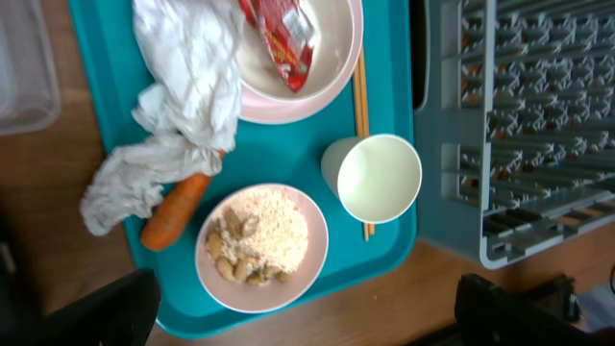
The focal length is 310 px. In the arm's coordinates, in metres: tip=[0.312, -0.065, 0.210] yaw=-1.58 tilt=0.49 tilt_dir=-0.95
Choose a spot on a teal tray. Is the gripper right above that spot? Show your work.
Teal tray: pixel (276, 155)
Spot straight below the gripper: (215, 172)
Error right in the picture ≈ 0.060 m
Error up in the picture ≈ 0.014 m
Picture right, in the arm's axes = (cos(yaw), sin(yaw)) = (cos(-1.58), sin(-1.58)) = (-0.009, -1.000)
Picture up, in the arm's axes = (-sin(yaw), cos(yaw)) = (1.000, -0.009)
Move = error right * picture right + error up * picture up = 0.060 * (-0.009, -1.000) + 0.014 * (1.000, -0.009) = (0.013, -0.060) m
Target = tip + move = (0.312, -0.065) + (0.013, -0.060) = (0.325, -0.125) m
Distance to move = sqrt(0.013^2 + (-0.060)^2) = 0.061 m
Lined up (within 0.02 m)? 0.061 >= 0.02, so no
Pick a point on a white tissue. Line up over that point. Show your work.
White tissue: pixel (186, 29)
Spot straight below the gripper: (215, 172)
Error right in the picture ≈ -0.022 m
Error up in the picture ≈ 0.110 m
Picture right, in the arm's axes = (cos(yaw), sin(yaw)) = (cos(-1.58), sin(-1.58)) = (-0.009, -1.000)
Picture up, in the arm's axes = (-sin(yaw), cos(yaw)) = (1.000, -0.009)
Move = error right * picture right + error up * picture up = -0.022 * (-0.009, -1.000) + 0.110 * (1.000, -0.009) = (0.110, 0.021) m
Target = tip + move = (0.312, -0.065) + (0.110, 0.021) = (0.422, -0.044) m
Distance to move = sqrt(0.110^2 + 0.021^2) = 0.112 m
Lined up to begin with (within 0.02 m)? 0.112 >= 0.02, so no
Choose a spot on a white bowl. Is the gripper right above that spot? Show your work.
White bowl: pixel (325, 73)
Spot straight below the gripper: (215, 172)
Error right in the picture ≈ 0.094 m
Error up in the picture ≈ 0.090 m
Picture right, in the arm's axes = (cos(yaw), sin(yaw)) = (cos(-1.58), sin(-1.58)) = (-0.009, -1.000)
Picture up, in the arm's axes = (-sin(yaw), cos(yaw)) = (1.000, -0.009)
Move = error right * picture right + error up * picture up = 0.094 * (-0.009, -1.000) + 0.090 * (1.000, -0.009) = (0.089, -0.095) m
Target = tip + move = (0.312, -0.065) + (0.089, -0.095) = (0.401, -0.160) m
Distance to move = sqrt(0.089^2 + (-0.095)^2) = 0.130 m
Lined up (within 0.02 m)? 0.130 >= 0.02, so no
